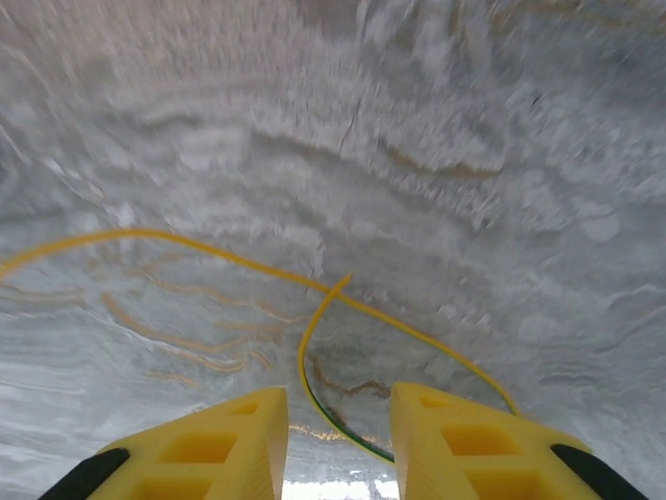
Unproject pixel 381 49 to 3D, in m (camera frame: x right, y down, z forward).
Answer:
(0.015, -0.066, 0.133)

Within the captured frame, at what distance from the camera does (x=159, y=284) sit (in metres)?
0.133

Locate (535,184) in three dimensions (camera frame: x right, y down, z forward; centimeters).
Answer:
(6.3, -2.1, 12.7)

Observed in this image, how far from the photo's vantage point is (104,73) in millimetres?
138

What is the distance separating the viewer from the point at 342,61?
133 mm

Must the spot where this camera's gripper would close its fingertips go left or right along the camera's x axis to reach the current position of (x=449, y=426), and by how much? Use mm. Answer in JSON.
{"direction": "right", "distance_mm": 19}

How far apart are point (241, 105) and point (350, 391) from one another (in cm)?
9.9

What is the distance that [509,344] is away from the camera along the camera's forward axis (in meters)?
0.125

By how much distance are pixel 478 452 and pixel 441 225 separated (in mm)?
72

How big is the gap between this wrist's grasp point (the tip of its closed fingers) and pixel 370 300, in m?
0.041

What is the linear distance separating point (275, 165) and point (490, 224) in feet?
0.234

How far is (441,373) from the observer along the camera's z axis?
126mm

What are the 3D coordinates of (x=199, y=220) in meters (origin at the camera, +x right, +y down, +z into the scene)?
(-0.044, -0.010, 0.133)

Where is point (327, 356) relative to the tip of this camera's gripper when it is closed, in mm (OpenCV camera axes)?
(-3, -2, 35)

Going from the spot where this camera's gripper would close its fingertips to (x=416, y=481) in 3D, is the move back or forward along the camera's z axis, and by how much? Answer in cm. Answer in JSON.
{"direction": "back", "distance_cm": 2.4}

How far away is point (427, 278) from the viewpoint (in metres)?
0.128

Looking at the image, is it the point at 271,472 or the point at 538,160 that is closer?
the point at 271,472

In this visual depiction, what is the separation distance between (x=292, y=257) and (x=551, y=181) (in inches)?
3.34

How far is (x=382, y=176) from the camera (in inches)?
5.13

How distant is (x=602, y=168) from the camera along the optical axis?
0.126 meters

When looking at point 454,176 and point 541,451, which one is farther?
point 454,176

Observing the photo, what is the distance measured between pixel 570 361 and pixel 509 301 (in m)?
0.026

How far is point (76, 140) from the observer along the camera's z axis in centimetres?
13.8

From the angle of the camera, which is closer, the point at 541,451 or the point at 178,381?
the point at 541,451

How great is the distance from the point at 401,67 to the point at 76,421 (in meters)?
0.157
